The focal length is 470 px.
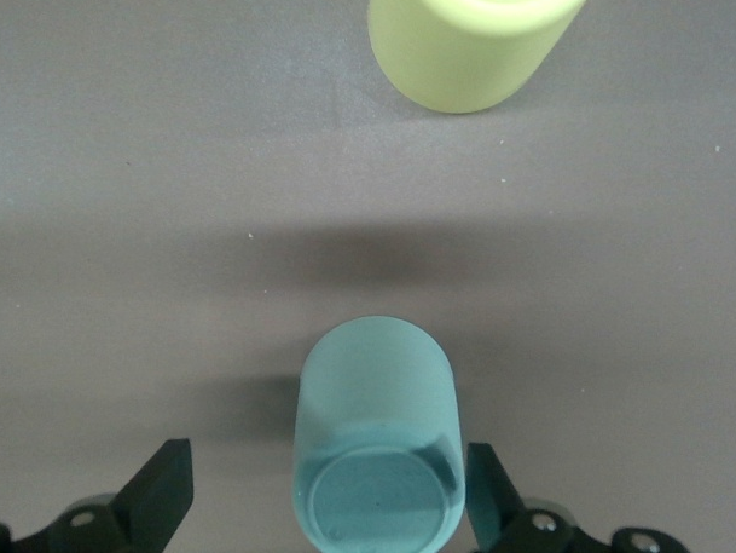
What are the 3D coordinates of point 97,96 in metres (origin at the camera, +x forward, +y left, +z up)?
(0.203, 0.118, 0.079)

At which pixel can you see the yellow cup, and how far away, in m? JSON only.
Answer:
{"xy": [469, 46], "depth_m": 0.131}

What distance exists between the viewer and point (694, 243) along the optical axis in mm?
205

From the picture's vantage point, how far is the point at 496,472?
0.127m

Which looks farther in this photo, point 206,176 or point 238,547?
point 238,547

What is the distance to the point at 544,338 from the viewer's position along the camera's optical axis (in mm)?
217

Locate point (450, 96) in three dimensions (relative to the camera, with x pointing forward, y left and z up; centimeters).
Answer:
(17.8, -3.1, 6.8)

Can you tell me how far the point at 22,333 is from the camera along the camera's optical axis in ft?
0.747

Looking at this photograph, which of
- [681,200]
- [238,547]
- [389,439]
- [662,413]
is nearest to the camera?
[389,439]

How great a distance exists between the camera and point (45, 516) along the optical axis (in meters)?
0.250

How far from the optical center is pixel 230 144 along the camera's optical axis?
0.205 m

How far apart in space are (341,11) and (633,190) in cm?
14.5

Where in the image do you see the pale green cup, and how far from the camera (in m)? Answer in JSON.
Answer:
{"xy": [377, 404], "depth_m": 0.151}

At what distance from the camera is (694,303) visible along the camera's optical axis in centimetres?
21.1

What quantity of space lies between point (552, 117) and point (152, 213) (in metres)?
0.181

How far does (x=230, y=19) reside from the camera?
0.194 m

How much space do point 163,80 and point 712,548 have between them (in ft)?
1.140

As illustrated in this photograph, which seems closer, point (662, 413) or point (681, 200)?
point (681, 200)

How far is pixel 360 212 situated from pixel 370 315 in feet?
0.157
